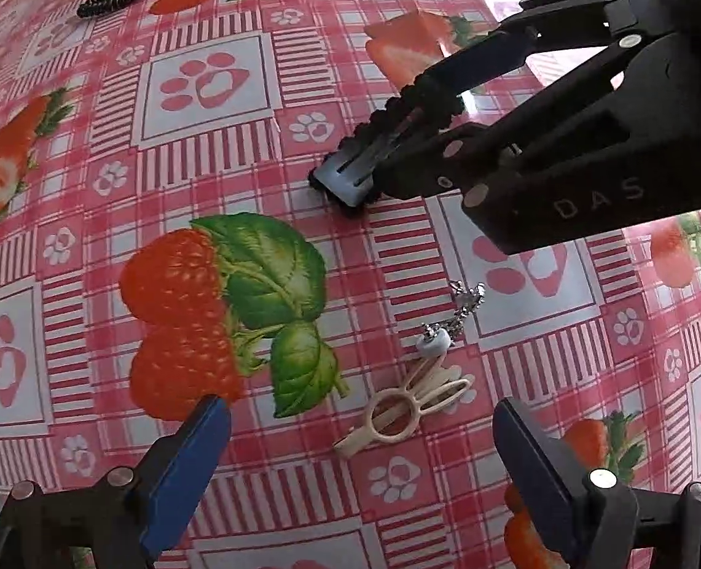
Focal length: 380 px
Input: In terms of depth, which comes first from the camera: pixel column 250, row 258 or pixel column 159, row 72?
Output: pixel column 250, row 258
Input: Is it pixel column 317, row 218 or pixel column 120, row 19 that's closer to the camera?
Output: pixel column 317, row 218
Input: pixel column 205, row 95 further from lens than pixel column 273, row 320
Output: yes
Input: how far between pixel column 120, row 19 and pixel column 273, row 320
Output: 24.8 cm
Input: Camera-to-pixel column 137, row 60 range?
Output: 17.0 cm
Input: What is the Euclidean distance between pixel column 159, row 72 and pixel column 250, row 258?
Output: 13.0 cm
